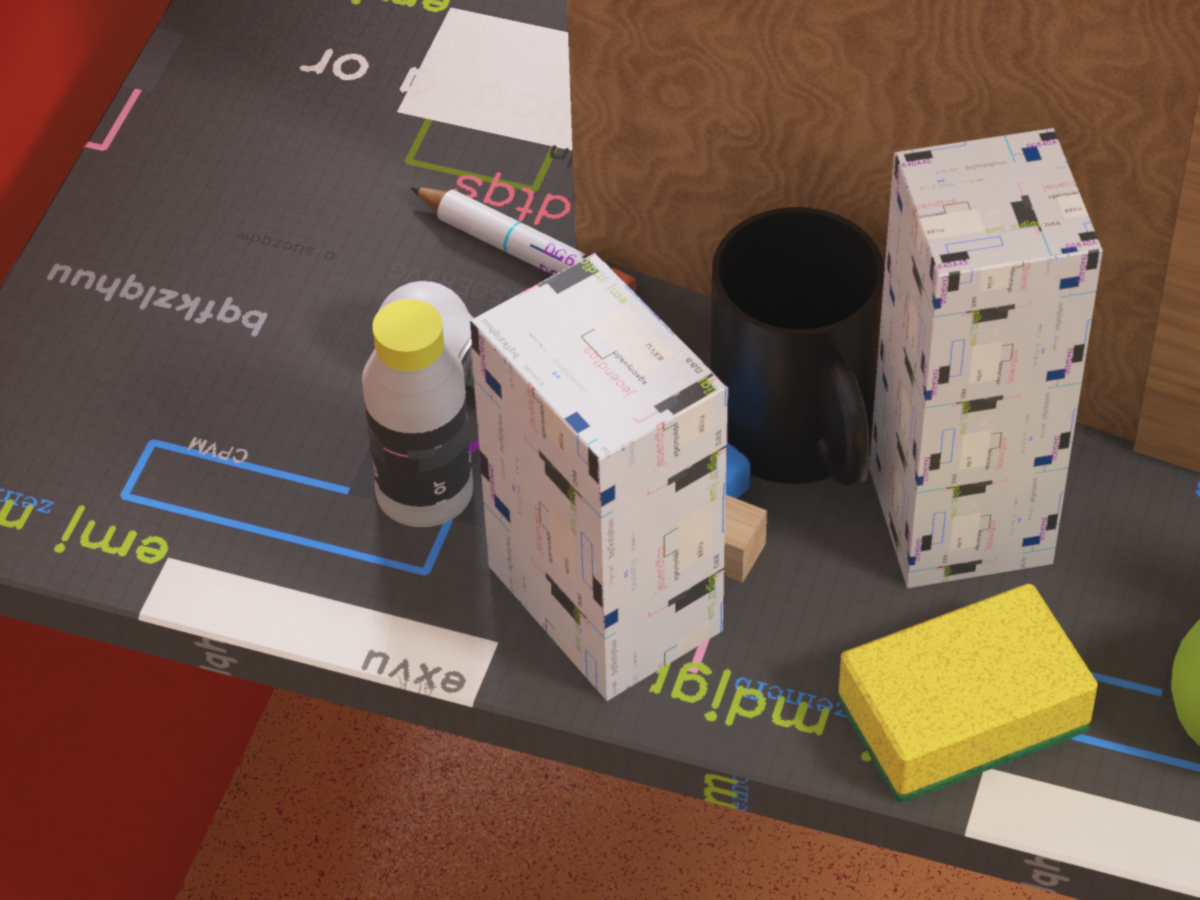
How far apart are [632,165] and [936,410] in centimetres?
23.5

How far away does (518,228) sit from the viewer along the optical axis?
1.49m

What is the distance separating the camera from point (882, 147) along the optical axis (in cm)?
135.5

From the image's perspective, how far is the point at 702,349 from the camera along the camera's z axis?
1463 millimetres

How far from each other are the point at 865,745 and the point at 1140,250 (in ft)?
0.80

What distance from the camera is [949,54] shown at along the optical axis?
129.6 cm

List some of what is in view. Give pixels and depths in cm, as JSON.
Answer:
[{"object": "box", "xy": [980, 354], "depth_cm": 125.4}]

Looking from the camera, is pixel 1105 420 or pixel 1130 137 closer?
pixel 1130 137

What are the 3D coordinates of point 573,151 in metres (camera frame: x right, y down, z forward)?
(-0.012, -0.140, 1.451)

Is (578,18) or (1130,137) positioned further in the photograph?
(578,18)

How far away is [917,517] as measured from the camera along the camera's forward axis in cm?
133.2

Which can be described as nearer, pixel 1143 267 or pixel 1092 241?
pixel 1092 241

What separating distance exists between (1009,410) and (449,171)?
1.224 ft

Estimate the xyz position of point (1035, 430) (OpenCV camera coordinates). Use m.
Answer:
(0.183, -0.008, 1.301)

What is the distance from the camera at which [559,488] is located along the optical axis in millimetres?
1260

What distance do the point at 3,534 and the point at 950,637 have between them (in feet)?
1.41

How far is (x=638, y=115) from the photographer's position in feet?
4.63

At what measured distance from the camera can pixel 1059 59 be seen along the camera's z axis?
127.0 centimetres
